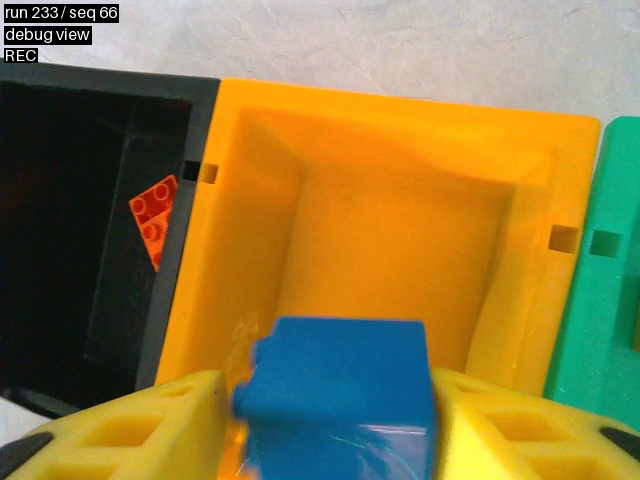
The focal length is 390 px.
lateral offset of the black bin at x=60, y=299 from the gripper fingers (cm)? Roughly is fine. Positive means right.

-14

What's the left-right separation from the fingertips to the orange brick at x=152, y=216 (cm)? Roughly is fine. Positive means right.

-9

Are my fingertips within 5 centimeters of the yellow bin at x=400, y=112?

no

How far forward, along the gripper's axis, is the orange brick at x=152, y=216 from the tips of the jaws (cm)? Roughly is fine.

13

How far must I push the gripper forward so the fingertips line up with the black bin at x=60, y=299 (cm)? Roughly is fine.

11

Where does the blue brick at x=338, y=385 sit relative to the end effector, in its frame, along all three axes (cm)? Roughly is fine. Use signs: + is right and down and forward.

+0, -1, -1

